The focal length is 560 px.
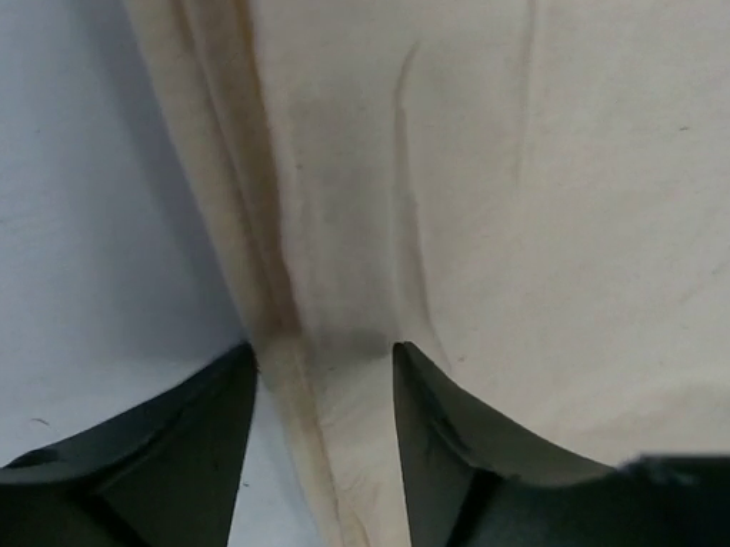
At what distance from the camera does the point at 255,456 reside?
6.86 inches

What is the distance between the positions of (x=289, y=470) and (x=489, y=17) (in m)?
0.144

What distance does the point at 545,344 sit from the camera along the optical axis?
0.171 meters

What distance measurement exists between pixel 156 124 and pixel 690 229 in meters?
0.141

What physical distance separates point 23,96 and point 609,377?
0.182 meters

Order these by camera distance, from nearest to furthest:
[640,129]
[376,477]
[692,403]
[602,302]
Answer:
1. [640,129]
2. [602,302]
3. [376,477]
4. [692,403]

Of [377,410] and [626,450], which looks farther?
[626,450]

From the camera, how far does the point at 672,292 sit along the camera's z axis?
17.2cm

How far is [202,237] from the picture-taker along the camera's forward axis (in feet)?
0.401

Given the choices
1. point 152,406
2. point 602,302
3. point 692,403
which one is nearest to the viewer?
point 152,406

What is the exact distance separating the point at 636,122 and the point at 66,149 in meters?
0.123

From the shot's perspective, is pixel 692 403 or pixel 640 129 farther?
pixel 692 403

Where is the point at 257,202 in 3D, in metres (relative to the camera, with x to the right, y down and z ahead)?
(-0.023, -0.015, 0.120)

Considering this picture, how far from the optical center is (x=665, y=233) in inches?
6.14

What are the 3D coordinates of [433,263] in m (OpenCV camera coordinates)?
(0.017, -0.002, 0.141)

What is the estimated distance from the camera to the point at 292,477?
0.605 ft

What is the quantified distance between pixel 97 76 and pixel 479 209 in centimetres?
8.5

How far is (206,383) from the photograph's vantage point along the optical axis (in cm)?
10.8

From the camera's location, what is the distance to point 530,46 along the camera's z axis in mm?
113

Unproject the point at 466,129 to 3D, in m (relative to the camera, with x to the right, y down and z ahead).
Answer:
(0.021, -0.031, 0.121)

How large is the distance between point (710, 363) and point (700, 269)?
0.051 meters

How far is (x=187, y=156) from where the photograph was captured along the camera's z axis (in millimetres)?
110

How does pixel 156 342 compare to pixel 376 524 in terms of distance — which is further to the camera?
pixel 376 524
